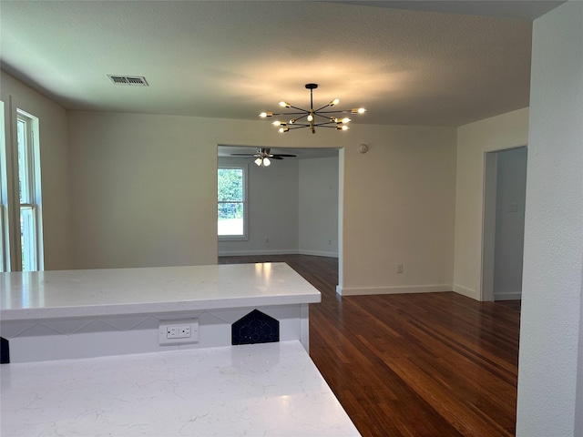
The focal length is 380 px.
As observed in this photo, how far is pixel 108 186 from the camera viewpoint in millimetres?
4684

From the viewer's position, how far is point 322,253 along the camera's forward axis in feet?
29.4

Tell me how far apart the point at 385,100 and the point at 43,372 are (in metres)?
3.73

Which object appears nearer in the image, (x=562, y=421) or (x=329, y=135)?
(x=562, y=421)

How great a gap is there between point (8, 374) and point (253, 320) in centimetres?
67

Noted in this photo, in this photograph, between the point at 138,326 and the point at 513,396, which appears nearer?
the point at 138,326

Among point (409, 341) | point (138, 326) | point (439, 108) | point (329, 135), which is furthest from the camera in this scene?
point (329, 135)

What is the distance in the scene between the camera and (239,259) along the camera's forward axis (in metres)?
8.54

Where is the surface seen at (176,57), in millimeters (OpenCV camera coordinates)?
(-827, -1154, 2752)

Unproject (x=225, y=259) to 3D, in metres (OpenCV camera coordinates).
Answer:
(-1.47, 0.90, 8.52)

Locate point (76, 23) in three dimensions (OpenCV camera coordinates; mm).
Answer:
(-1243, -1128, 2213)

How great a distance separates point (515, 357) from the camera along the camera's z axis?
3250mm

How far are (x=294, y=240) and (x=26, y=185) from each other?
20.9ft

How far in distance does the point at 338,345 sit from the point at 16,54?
340 cm

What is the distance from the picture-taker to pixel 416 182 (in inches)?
214

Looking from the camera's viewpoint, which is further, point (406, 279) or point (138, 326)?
point (406, 279)

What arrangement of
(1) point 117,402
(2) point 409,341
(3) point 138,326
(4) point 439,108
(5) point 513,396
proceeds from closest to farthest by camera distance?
(1) point 117,402, (3) point 138,326, (5) point 513,396, (2) point 409,341, (4) point 439,108

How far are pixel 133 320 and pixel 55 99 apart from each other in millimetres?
3824

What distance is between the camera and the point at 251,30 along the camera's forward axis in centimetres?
230

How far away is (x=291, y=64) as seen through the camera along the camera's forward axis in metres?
2.87

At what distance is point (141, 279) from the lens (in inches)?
55.1

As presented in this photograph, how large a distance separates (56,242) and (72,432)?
3.96 meters

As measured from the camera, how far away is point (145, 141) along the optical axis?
4738 mm
